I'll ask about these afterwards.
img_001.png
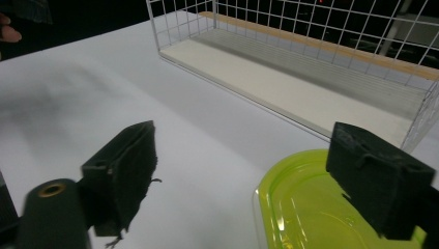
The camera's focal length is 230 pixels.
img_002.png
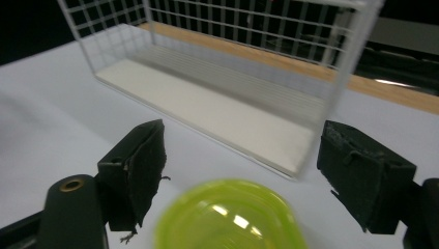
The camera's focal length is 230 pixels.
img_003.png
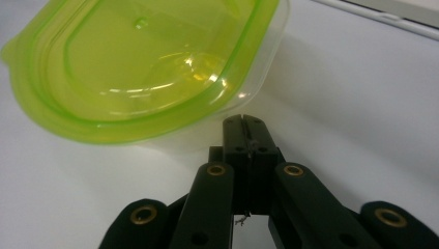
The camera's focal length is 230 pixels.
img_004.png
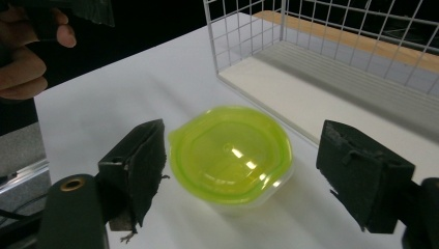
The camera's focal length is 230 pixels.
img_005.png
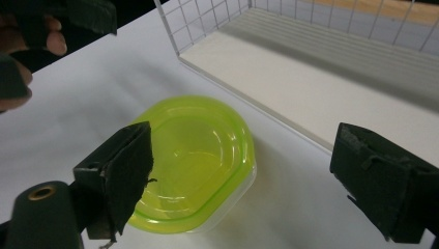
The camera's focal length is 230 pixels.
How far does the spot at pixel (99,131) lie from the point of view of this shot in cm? 27.4
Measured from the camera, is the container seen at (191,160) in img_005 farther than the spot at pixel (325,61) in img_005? no
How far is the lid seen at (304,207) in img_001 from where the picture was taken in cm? 19.5
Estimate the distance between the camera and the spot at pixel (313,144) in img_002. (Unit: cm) 28.2
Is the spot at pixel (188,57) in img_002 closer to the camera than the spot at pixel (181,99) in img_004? no
